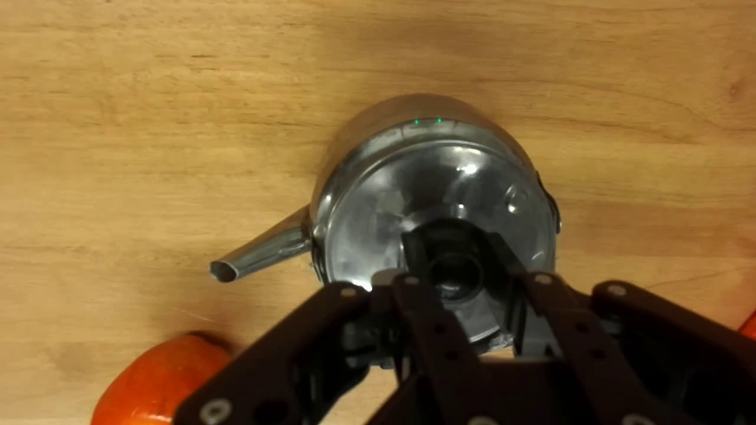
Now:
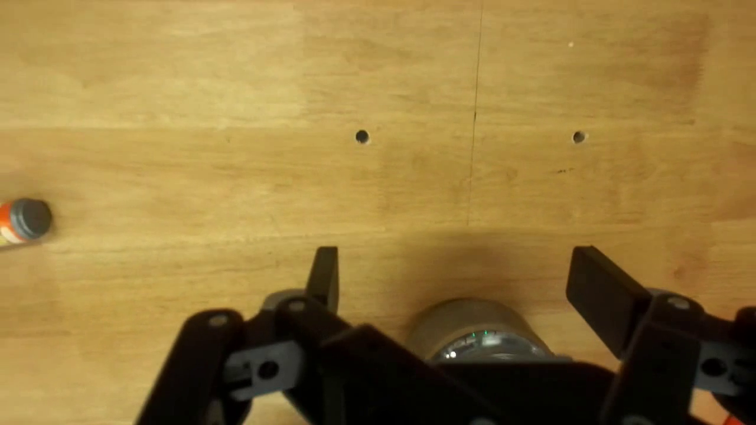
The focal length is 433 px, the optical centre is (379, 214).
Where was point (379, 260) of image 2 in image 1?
[285, 25]
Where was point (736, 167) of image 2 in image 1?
out of view
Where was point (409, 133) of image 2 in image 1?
out of view
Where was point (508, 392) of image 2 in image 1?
on the gripper
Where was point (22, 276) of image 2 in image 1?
out of view
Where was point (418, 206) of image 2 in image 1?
out of view
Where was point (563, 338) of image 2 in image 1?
[552, 177]
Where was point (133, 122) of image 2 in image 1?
out of view
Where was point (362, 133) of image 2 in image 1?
out of view
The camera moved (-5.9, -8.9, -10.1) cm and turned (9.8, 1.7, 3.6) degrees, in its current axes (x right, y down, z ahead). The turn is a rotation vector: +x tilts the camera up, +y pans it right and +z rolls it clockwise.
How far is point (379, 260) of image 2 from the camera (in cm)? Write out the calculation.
Same point in image 1: (285, 25)
Lens distortion: small
With the camera's turn undone = (285, 25) rotated by (-9.8, -1.7, -3.6) degrees = (268, 113)
Parallax in y = 113 − 260 = -147 px
Pixels from centre = 113 − 214 = -101 px
Depth = (focal length × move down − pixels from centre × move ahead) ÷ parallax = (433 × (-8.9) − (-101) × (-10.1)) ÷ (-147) = (-3853.7 − 1020.1) ÷ (-147) = -4873.8 ÷ (-147) = 33.2 cm
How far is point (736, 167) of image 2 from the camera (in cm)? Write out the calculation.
Same point in image 1: out of view, so can't triangulate
Depth by eye ≈ 33.9 cm
